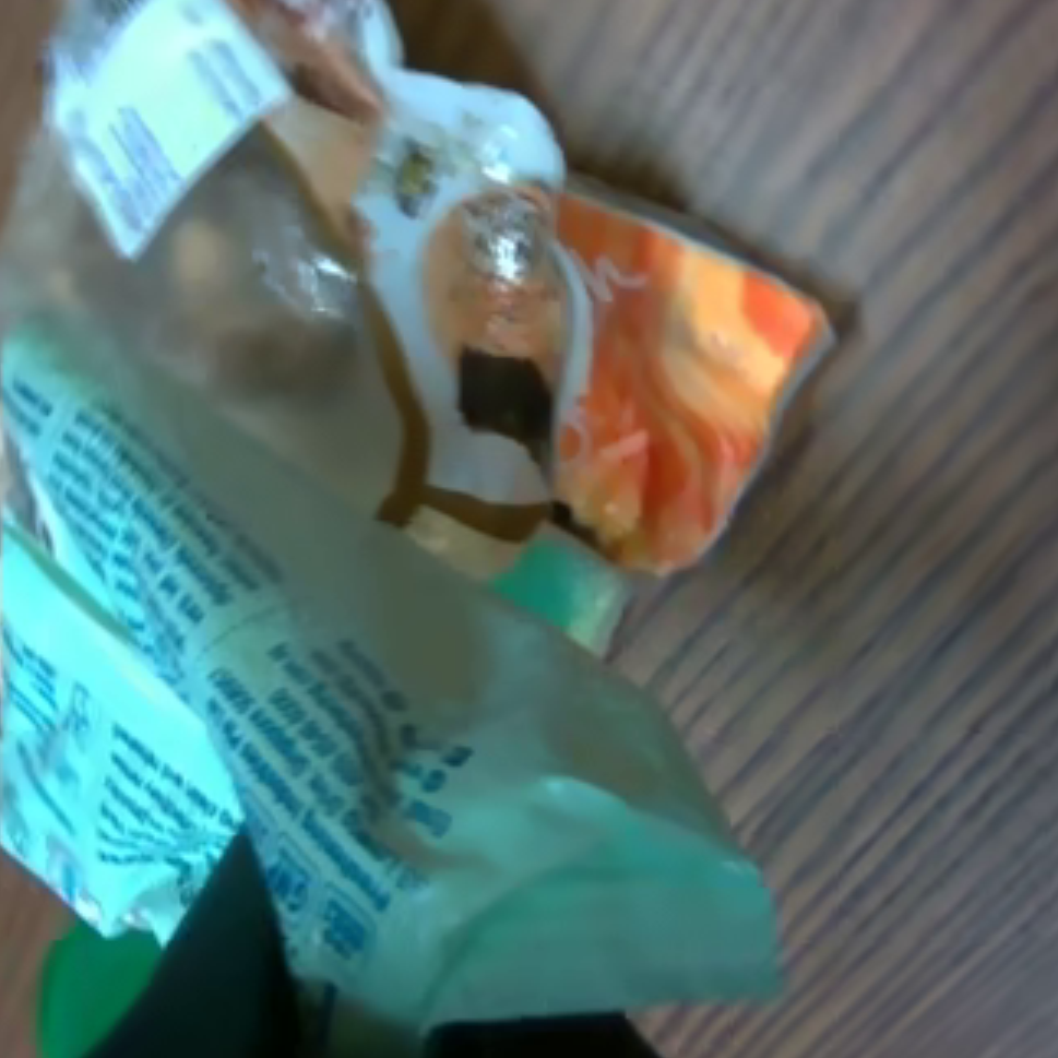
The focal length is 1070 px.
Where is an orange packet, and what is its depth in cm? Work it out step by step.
Position in the image: (666, 381)
Edges: (577, 519), (705, 246)
Size in the image = sqrt((705 - 577)^2 + (519 - 246)^2) = 302 px
Real size: about 4.6 cm
Distance = focal length * real size / size in the image = 1070 * 4.6 / 302 = 16.3 cm
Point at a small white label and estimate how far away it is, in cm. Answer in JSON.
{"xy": [155, 70], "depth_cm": 17.3}
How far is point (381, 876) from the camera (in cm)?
6.6
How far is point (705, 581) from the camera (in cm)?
19.8
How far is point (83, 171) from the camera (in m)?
0.18
